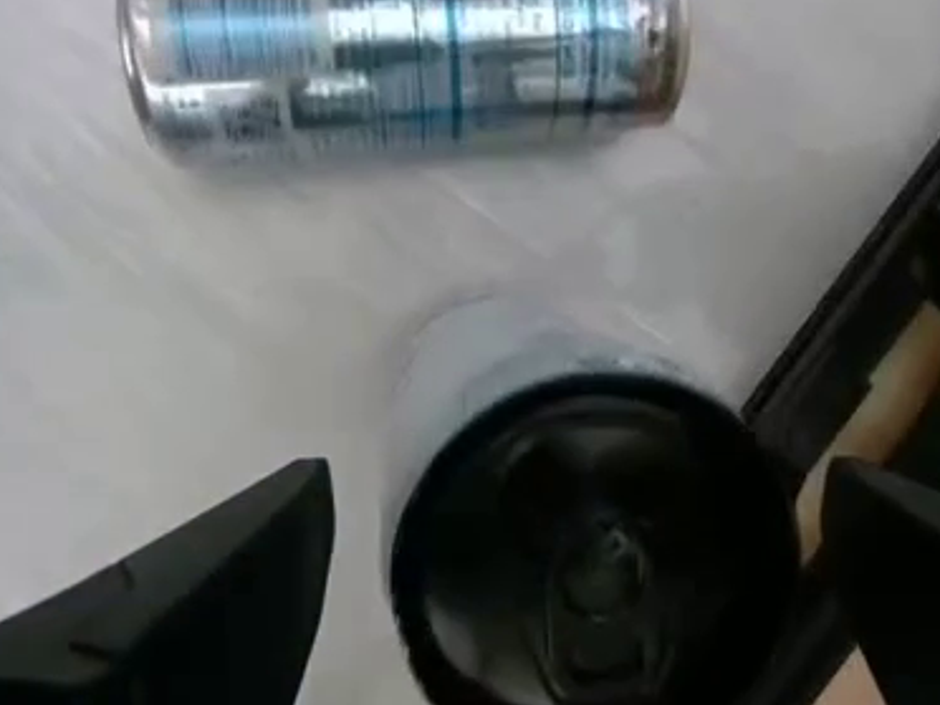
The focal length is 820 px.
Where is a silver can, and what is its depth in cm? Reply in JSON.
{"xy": [443, 41], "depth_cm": 20.0}
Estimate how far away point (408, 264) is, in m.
0.254
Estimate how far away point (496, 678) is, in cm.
10.4
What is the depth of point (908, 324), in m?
0.262
